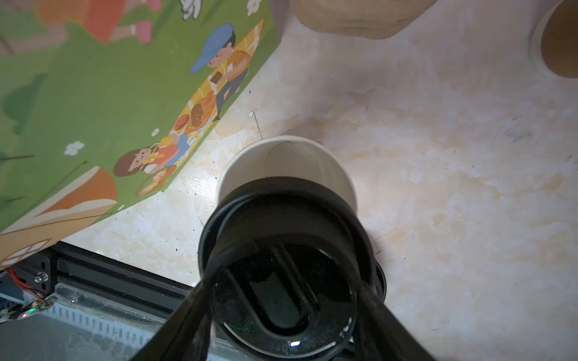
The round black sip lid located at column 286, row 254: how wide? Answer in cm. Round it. 7 cm.
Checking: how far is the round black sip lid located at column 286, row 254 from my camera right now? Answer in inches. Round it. 3 in.
